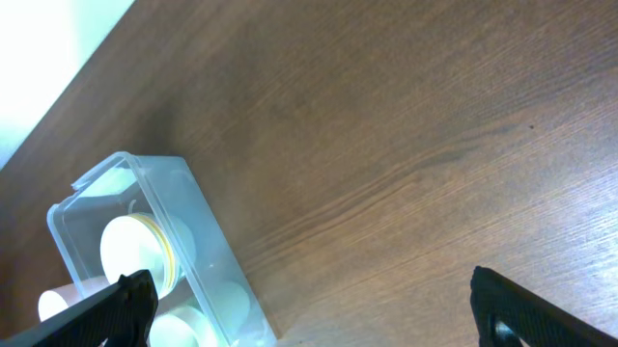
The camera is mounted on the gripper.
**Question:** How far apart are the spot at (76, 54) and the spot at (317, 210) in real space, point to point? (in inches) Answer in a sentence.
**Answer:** The estimated distance from the spot at (317, 210) to the spot at (76, 54) is 18.1 inches.

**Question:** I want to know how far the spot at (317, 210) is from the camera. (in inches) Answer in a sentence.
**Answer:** The depth of the spot at (317, 210) is 15.0 inches.

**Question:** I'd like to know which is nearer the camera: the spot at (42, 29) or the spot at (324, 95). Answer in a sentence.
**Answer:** Between the spot at (324, 95) and the spot at (42, 29), the nearer to the camera turns out to be the spot at (324, 95).

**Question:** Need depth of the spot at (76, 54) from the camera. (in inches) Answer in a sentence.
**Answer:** The spot at (76, 54) is at a depth of 19.5 inches.

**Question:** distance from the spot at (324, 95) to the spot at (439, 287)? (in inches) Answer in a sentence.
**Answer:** Measured point to point, the spot at (324, 95) and the spot at (439, 287) are 9.7 inches apart.

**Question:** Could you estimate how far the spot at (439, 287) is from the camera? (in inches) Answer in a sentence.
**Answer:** From where the picture was taken, the spot at (439, 287) is about 13.2 inches away.

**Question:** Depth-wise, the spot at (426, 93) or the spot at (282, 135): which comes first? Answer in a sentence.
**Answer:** For the spot at (426, 93) versus the spot at (282, 135), closer to the camera is the spot at (426, 93).

